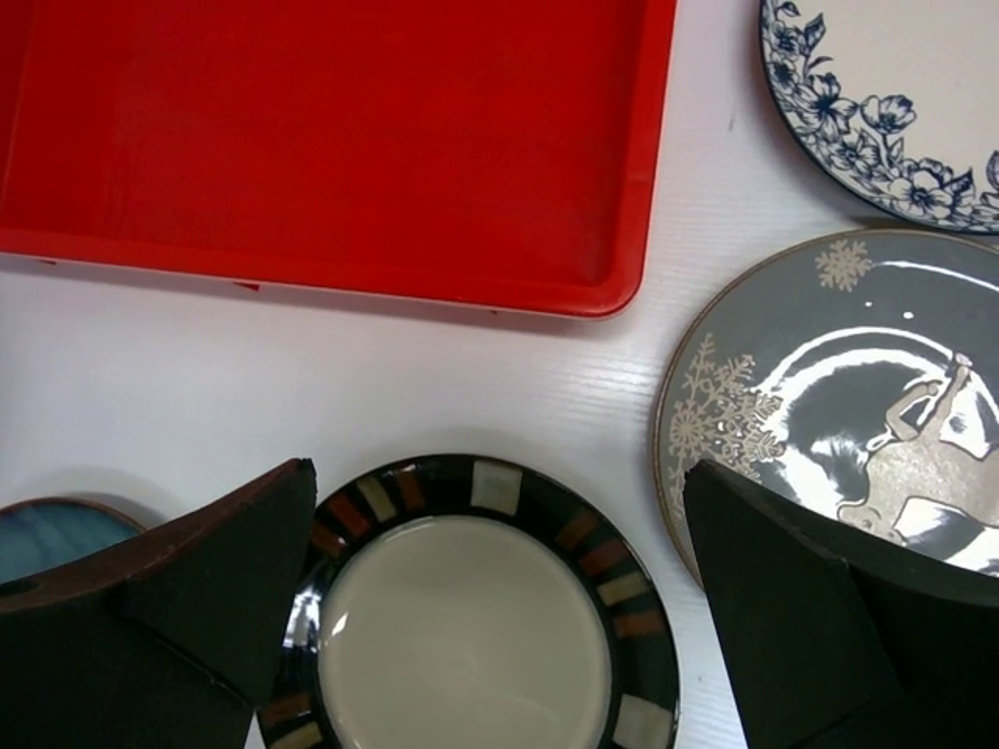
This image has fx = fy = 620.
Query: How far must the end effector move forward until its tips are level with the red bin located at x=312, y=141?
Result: 26.8 cm
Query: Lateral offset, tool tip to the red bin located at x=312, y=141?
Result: left: 11.3 cm
